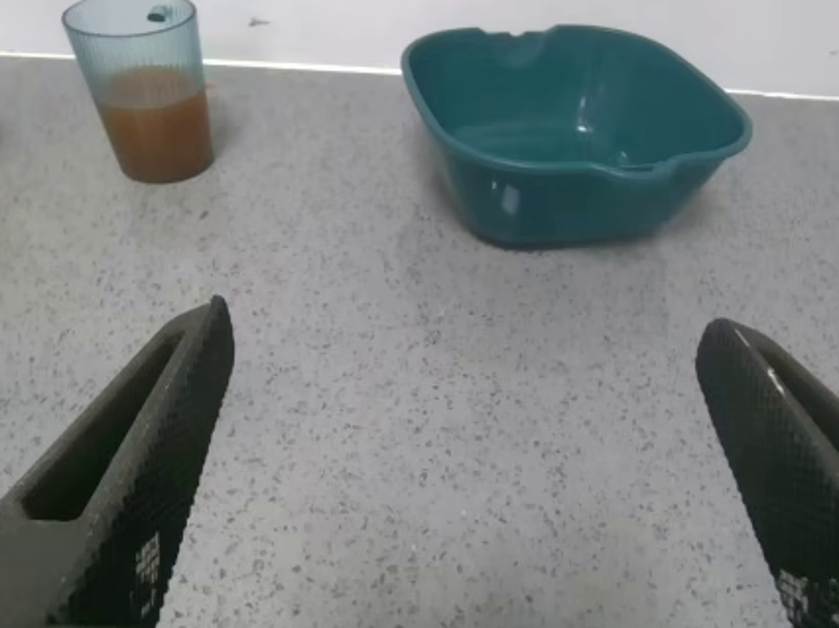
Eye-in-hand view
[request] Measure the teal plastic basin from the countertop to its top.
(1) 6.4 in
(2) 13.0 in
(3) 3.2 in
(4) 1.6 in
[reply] 3
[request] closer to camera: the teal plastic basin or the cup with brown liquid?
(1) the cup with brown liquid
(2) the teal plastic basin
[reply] 1
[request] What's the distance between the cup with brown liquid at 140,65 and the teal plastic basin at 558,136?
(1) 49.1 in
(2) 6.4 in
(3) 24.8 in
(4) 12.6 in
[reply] 4
